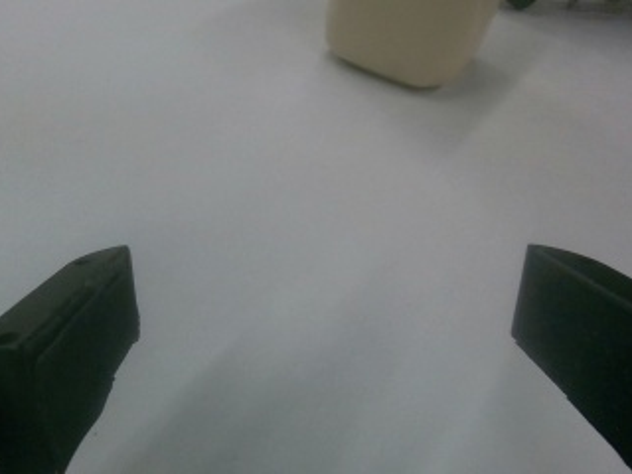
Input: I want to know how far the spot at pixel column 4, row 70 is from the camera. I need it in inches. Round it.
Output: 9 inches
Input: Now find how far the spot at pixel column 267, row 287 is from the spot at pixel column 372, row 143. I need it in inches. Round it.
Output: 4 inches
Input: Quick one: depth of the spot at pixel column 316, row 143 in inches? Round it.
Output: 8 inches
